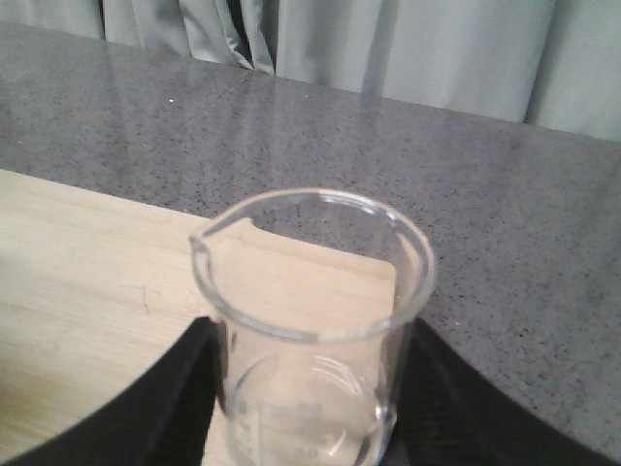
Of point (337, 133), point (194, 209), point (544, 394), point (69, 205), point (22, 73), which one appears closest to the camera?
point (544, 394)

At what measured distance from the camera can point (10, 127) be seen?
0.39 m

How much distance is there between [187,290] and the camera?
0.778ft

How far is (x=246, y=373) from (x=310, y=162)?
32.4 centimetres

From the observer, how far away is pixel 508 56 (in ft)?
1.64

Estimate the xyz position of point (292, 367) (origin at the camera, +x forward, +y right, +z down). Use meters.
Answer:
(0.092, -0.004, 0.028)

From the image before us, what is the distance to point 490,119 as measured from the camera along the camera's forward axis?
53.2 cm

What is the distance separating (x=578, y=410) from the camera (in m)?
0.23

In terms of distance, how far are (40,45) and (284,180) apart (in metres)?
0.40

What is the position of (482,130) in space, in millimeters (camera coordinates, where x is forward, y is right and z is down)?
(503, 178, -97)

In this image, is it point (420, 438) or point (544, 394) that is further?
point (544, 394)

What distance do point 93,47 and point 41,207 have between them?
0.38m

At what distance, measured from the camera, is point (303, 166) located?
397 mm

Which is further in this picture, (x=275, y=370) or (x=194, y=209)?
(x=194, y=209)

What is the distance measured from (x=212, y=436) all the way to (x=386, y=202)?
22.9cm

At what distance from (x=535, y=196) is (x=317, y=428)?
36.4cm

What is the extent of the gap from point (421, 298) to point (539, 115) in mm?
470

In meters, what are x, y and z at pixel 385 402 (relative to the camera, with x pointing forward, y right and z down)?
(0.100, 0.015, 0.038)

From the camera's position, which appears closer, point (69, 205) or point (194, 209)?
point (69, 205)

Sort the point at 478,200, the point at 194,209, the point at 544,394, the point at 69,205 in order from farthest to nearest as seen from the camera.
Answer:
the point at 478,200, the point at 194,209, the point at 69,205, the point at 544,394

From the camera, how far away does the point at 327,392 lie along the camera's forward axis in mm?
92

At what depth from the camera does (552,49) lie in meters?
0.51

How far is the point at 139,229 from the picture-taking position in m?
0.27
